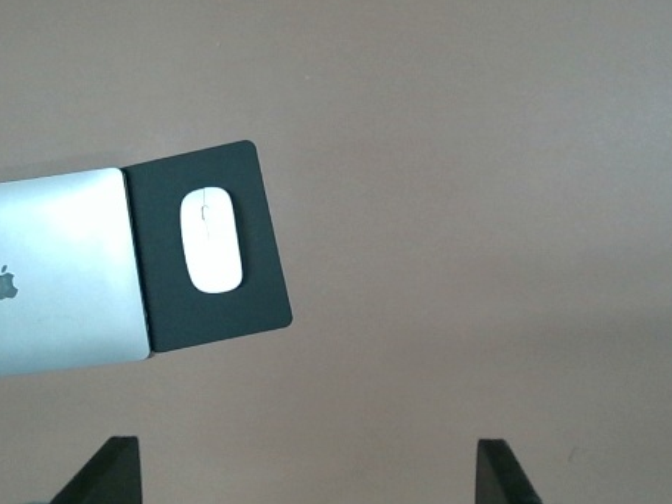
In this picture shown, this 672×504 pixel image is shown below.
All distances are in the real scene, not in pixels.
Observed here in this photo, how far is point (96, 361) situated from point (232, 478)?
200 millimetres

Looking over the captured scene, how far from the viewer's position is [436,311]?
0.63 metres

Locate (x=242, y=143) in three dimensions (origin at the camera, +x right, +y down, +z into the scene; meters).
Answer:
(-0.101, -0.117, 0.620)

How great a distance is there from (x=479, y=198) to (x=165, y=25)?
387 millimetres

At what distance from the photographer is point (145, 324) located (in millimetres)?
628

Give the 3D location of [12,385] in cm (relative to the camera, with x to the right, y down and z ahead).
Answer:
(-36.6, 15.1, 64.6)

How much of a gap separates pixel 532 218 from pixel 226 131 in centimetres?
34.5

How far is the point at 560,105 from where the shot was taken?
608mm

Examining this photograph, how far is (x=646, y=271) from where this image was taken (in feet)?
2.02

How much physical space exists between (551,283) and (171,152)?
1.439 feet

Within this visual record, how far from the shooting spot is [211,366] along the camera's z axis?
0.64m

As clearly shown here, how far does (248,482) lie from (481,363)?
0.29m

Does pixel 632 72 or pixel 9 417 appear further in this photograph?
pixel 9 417

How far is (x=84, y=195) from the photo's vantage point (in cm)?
61.9

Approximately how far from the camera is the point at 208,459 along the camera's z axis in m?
0.64

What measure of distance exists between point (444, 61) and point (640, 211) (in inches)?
10.52

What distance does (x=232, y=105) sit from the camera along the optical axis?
619 millimetres

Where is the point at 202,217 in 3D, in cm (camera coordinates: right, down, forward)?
(-14.4, -3.7, 61.8)

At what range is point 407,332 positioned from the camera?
0.63 m
